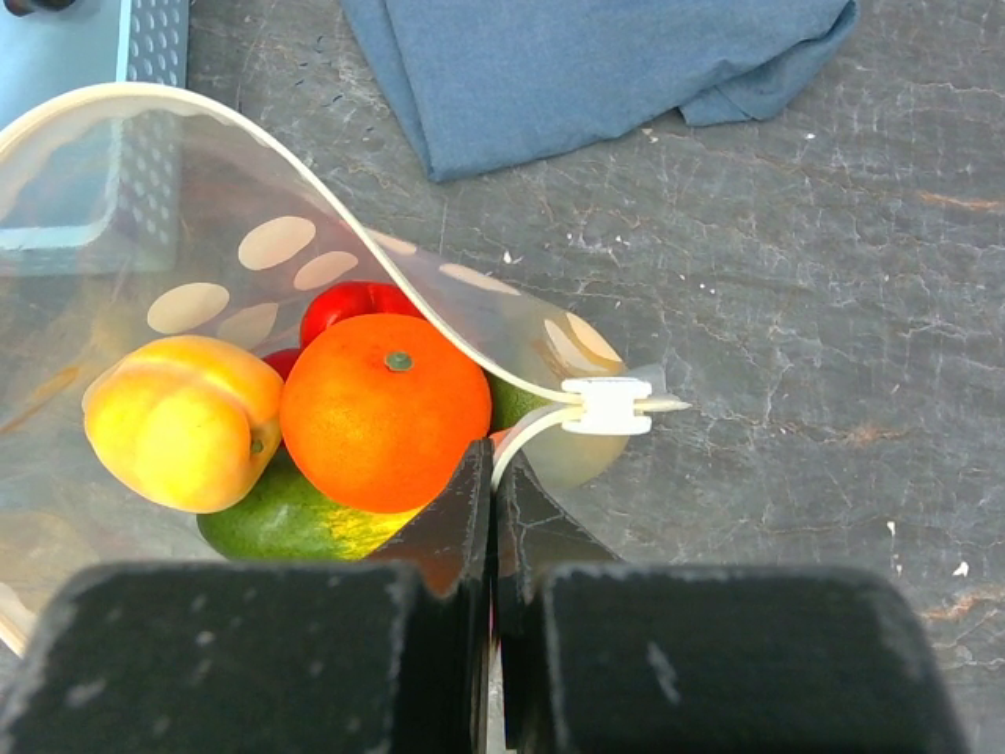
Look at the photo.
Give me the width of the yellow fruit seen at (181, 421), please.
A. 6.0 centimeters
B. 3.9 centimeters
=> A. 6.0 centimeters
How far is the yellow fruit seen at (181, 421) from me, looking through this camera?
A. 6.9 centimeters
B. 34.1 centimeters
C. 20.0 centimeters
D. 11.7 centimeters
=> C. 20.0 centimeters
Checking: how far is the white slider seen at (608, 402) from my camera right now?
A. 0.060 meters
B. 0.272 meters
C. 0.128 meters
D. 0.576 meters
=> C. 0.128 meters
